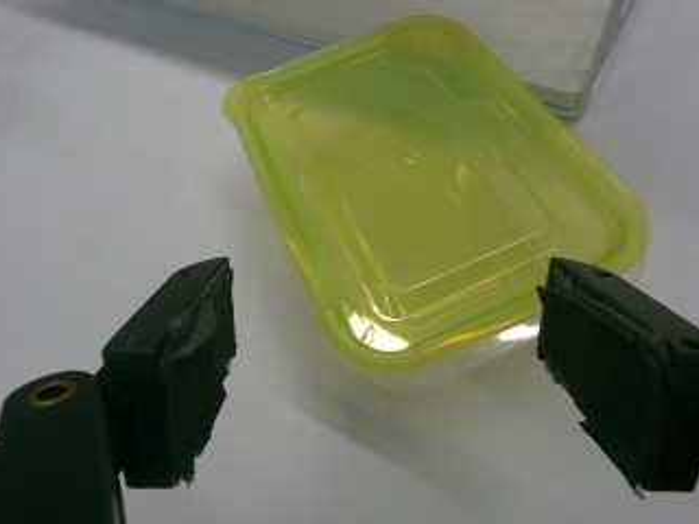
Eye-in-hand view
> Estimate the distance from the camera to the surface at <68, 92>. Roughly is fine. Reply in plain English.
That's 32 cm.
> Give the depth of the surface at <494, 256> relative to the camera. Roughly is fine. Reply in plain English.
That's 20 cm.
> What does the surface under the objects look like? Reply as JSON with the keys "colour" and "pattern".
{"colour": "white", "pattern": "plain"}
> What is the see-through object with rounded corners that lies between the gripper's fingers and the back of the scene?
It is a plastic container with a lid on it.
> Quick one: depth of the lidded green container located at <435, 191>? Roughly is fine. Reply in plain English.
The depth is 22 cm.
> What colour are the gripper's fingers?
The gripper's fingers are black.
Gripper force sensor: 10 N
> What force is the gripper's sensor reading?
10 N
